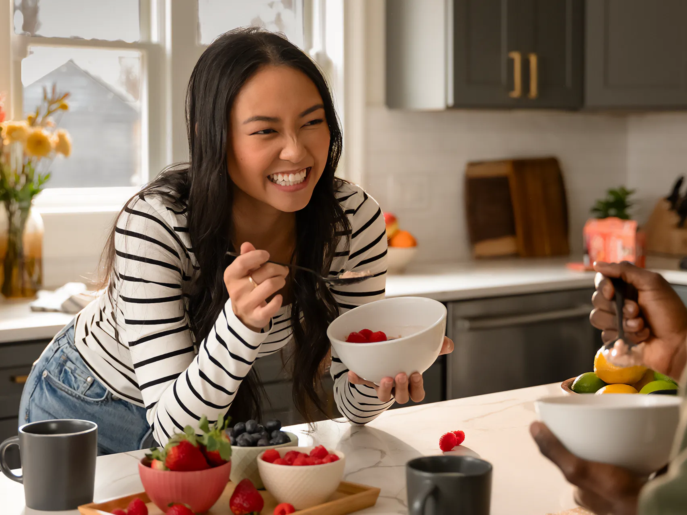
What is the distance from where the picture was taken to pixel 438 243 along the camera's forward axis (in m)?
3.91

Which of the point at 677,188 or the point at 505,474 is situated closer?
the point at 505,474

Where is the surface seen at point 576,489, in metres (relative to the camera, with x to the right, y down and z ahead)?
(0.21, 0.21, 0.78)

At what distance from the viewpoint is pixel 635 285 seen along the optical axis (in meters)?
1.12

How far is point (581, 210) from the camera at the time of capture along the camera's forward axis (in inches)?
171

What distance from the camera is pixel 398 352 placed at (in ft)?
4.24

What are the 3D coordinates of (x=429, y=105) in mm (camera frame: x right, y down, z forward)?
(350, -623, 3521)

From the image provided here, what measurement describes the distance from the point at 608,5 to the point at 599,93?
1.21 ft

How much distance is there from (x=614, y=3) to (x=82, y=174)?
231 centimetres

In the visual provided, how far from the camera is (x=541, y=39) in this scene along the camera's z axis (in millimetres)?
3598

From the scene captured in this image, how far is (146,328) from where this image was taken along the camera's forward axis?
144cm

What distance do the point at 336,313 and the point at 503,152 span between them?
99.8 inches

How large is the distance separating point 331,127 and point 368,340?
19.3 inches

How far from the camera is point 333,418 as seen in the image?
165 cm

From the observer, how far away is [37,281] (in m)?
2.91

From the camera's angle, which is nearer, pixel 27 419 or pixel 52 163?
pixel 27 419

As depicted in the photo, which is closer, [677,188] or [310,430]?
[310,430]

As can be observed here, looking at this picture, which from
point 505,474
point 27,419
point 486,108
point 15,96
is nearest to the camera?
point 505,474

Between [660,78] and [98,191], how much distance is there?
235 cm

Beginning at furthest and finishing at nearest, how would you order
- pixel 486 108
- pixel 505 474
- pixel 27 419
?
1. pixel 486 108
2. pixel 27 419
3. pixel 505 474

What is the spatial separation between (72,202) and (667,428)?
9.07ft

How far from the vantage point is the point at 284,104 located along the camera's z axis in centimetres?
151

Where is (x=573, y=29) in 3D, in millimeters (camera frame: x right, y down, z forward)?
(977, -972, 3678)
